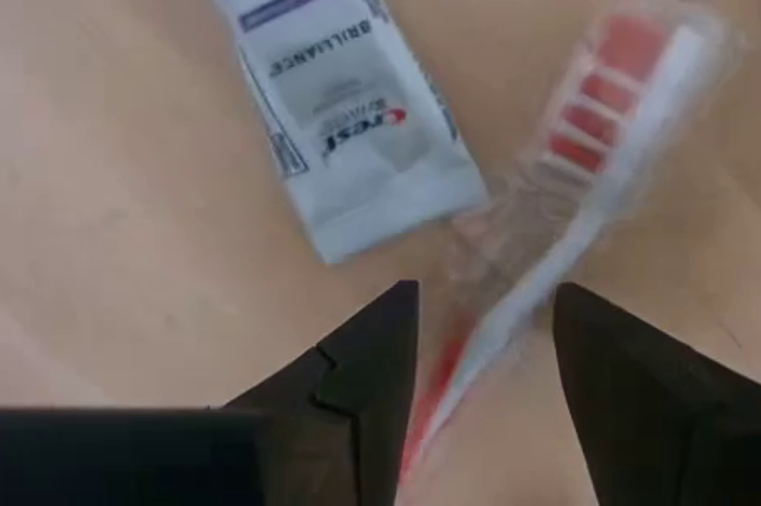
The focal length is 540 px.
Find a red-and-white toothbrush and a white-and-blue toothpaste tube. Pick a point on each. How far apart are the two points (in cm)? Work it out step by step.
Red-and-white toothbrush: pixel (616, 90), depth ≈ 9.5 cm
White-and-blue toothpaste tube: pixel (325, 90), depth ≈ 9.7 cm
Gap across the image ≈ 5.2 cm
Depth gap = 9.7 - 9.5 = 0.2 cm
Straight-line distance = √(gap across the image² + depth gap²) = √(5.2² + 0.2²) = 5.2 cm
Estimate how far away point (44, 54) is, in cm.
11.2
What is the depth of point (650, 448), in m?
0.07
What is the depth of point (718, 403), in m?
0.06
